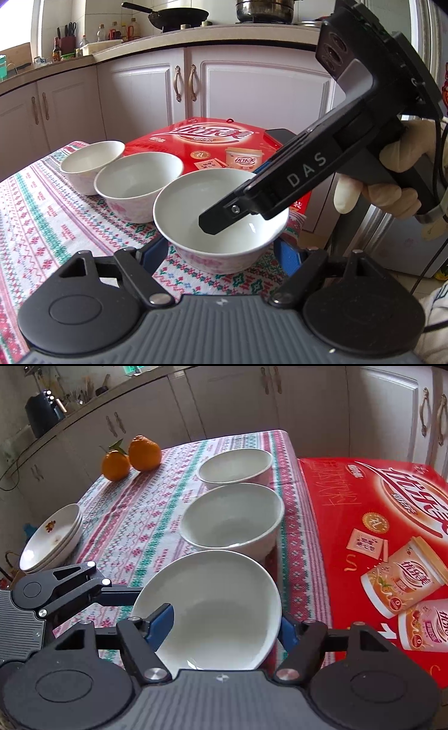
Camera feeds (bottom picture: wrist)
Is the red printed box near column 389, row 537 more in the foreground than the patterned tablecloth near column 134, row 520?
Yes

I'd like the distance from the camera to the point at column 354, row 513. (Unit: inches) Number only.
10.6

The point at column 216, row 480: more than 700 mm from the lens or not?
No

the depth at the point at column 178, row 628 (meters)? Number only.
0.151

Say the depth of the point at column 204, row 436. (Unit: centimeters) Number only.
105.4

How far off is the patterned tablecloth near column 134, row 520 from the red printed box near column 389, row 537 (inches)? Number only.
15.5

